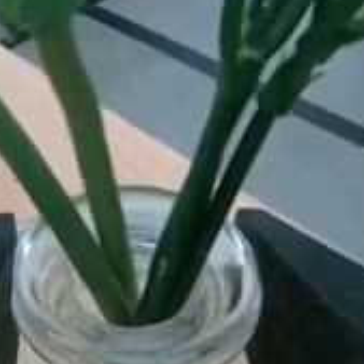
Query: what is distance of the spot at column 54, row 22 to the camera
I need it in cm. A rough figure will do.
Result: About 7 cm
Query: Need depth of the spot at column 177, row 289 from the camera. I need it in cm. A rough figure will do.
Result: About 10 cm
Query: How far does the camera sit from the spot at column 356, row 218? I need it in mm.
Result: About 1366 mm
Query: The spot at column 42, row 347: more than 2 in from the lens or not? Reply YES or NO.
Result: YES
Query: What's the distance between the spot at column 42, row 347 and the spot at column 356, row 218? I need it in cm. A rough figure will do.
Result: About 131 cm
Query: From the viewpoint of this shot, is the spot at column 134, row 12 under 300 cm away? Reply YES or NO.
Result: YES
